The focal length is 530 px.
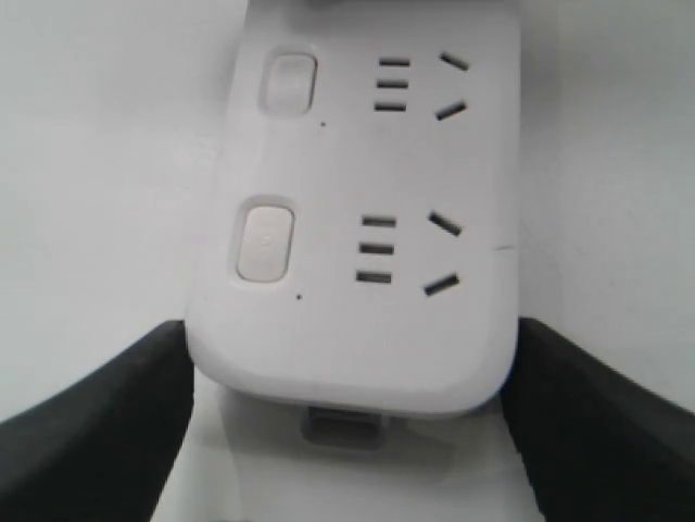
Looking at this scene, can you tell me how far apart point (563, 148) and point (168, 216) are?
0.377 ft

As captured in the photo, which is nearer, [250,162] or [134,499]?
[134,499]

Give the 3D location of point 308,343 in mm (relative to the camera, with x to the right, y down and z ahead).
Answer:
(-7, 22, 109)

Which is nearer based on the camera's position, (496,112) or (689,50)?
(496,112)

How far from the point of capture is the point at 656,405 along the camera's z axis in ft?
0.271

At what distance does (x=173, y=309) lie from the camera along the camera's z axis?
14.6 cm

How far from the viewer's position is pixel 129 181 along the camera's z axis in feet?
0.529

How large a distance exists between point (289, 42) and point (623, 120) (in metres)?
0.097

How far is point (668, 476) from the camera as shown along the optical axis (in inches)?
2.74

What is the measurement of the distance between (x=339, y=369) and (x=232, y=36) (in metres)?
0.121

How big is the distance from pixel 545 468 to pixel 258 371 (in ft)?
0.192

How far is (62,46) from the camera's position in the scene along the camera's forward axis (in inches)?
7.16

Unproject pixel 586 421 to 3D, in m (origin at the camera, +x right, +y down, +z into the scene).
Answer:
(0.040, 0.030, 0.089)

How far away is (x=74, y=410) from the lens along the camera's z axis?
0.082 metres

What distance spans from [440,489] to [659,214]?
91 mm

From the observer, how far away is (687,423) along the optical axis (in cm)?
7.7

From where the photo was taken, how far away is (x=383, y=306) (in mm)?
110

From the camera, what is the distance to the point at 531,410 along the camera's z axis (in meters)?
0.109

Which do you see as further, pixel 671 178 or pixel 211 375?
pixel 671 178

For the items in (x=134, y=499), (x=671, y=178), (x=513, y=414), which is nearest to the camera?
(x=134, y=499)

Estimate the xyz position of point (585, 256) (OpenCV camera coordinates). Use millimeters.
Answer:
(63, 5, 141)

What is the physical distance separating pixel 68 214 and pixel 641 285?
16.0 cm

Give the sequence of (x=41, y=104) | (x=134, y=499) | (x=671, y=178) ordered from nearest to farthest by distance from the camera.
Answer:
(x=134, y=499) → (x=671, y=178) → (x=41, y=104)
